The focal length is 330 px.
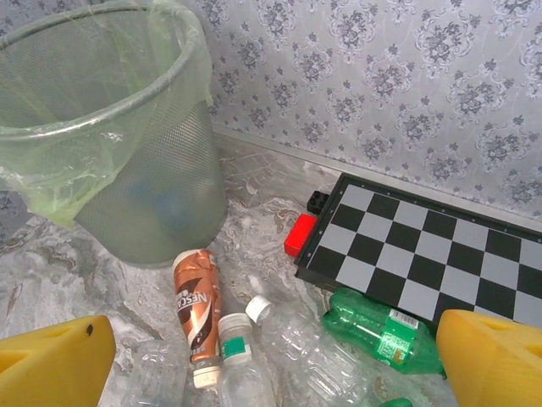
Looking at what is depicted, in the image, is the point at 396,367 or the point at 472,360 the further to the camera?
the point at 396,367

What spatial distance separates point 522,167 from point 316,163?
1.041 ft

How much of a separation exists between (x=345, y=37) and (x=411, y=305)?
1.188 ft

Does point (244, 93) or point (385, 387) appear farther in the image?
point (244, 93)

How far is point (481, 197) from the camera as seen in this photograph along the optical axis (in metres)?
0.53

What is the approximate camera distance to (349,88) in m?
0.51

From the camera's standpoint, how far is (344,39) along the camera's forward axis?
457 millimetres

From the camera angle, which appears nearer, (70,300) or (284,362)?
(284,362)

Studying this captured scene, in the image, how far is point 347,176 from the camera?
527 millimetres

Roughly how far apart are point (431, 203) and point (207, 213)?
32.6 cm

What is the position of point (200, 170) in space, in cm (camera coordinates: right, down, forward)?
(-9.1, -4.2, 41.7)

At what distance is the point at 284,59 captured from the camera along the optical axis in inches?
20.82

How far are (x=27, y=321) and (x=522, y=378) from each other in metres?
0.59

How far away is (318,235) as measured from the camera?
467mm

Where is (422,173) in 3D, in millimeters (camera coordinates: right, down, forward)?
(254, -52, 558)

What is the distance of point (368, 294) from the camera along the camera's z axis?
40.7cm

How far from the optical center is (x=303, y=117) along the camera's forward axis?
59.7 cm
